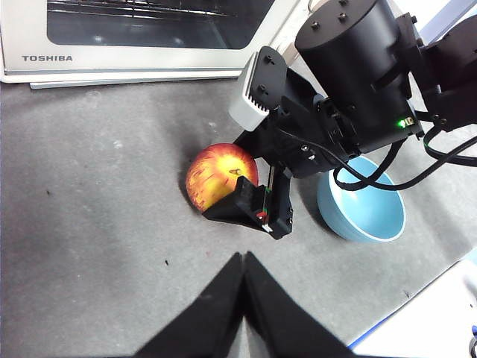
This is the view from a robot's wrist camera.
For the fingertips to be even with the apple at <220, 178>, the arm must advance 20.3 cm.
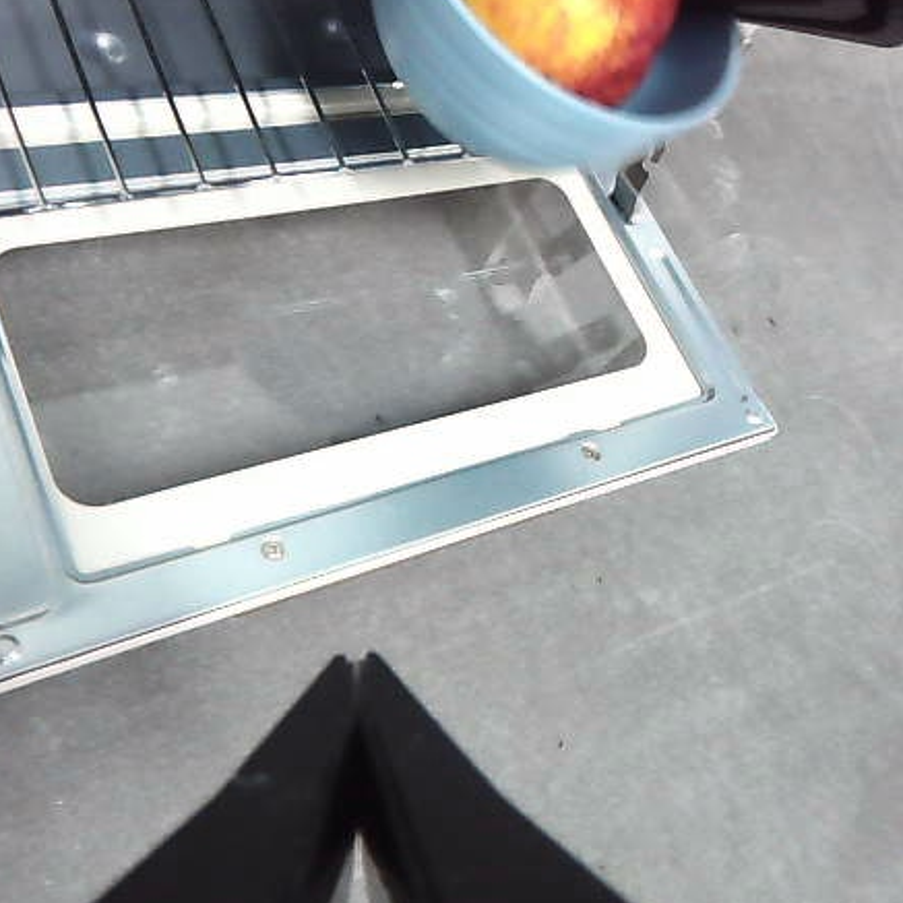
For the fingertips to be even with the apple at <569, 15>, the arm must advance 19.0 cm.
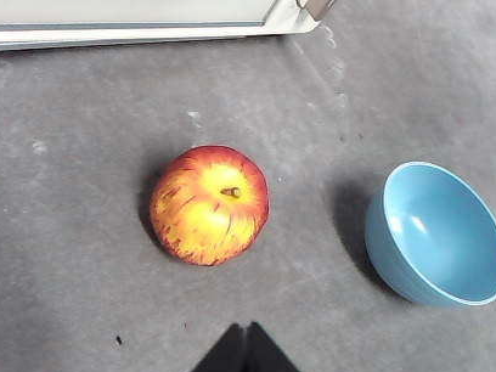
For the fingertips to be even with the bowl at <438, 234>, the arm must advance 33.4 cm.
